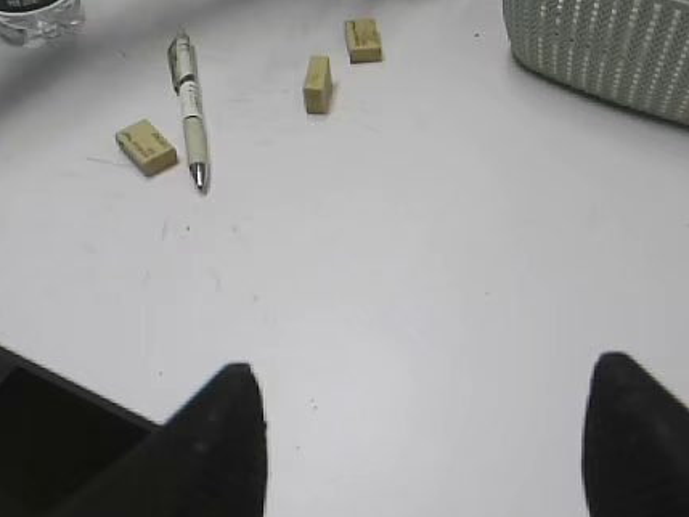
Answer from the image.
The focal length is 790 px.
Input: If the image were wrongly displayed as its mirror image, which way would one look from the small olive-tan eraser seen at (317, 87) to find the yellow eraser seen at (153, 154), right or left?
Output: right
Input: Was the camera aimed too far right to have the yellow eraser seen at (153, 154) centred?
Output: yes
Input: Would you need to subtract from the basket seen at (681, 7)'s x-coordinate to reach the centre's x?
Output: yes
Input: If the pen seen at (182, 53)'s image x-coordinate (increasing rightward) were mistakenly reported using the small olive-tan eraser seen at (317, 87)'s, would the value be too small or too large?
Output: too large
